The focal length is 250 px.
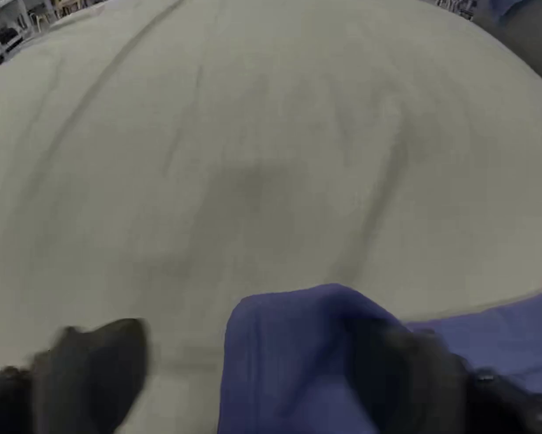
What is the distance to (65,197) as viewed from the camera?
0.486ft

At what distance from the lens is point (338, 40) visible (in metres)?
0.284

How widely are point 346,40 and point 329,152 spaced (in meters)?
0.238

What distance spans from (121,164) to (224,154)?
3.15 inches

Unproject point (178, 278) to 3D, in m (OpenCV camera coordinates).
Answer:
(-0.050, 0.034, 0.128)

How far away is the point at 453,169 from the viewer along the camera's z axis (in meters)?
0.175

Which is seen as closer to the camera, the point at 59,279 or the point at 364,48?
the point at 59,279

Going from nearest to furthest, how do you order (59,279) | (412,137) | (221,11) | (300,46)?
(59,279) < (412,137) < (300,46) < (221,11)

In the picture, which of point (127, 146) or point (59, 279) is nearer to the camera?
point (59, 279)

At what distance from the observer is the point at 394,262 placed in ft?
0.455

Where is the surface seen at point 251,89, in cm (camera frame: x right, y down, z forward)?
(-1.6, -11.7, 21.0)

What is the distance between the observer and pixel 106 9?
46.9 centimetres

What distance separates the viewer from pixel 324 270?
134mm

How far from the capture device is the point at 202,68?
231mm

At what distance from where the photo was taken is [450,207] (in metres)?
0.156

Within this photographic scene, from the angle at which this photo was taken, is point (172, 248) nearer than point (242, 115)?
Yes

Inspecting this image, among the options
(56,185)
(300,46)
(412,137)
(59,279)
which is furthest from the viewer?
(300,46)

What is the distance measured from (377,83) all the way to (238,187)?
197mm

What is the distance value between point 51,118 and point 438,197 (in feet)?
1.287

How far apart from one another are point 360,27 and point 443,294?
0.415m

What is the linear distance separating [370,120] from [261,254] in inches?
5.88

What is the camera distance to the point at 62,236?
5.25 inches

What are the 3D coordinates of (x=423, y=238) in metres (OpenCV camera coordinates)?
(0.099, 0.014, 0.144)
